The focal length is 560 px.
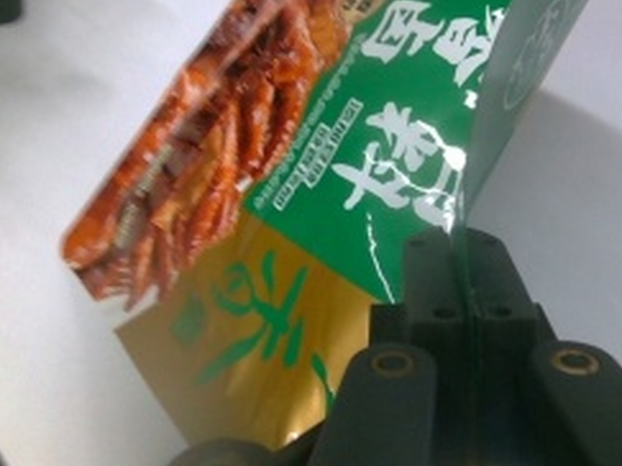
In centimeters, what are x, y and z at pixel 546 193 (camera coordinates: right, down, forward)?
(7.4, -1.3, 16.7)

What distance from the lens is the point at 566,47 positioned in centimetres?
17.7

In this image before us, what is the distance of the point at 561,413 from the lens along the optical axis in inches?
2.32

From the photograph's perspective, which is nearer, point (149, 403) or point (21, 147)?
point (149, 403)

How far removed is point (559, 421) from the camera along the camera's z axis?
0.059m

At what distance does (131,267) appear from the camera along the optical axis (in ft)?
0.710

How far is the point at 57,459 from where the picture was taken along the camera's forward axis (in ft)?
0.698

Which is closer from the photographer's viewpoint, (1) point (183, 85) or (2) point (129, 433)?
(2) point (129, 433)

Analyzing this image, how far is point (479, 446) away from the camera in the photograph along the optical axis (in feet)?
0.257

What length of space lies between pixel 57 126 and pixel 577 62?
8.47 inches

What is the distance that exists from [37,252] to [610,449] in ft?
0.781

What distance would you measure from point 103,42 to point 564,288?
223 mm

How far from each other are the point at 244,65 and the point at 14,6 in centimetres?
15.6

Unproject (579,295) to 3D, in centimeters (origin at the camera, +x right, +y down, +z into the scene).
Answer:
(7.9, 1.9, 15.5)

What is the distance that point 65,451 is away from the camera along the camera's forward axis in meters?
0.212

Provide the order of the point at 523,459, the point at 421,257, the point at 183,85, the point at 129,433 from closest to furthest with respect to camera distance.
the point at 523,459 < the point at 421,257 < the point at 129,433 < the point at 183,85

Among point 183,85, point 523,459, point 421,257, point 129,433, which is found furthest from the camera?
point 183,85

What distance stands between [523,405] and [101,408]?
17.7 cm

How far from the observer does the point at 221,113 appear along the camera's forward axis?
0.207m

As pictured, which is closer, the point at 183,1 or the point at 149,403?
the point at 149,403

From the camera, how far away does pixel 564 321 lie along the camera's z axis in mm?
155

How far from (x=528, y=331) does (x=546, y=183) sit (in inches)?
4.06

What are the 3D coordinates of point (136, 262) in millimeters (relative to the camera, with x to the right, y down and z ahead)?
(-62, 11, 216)
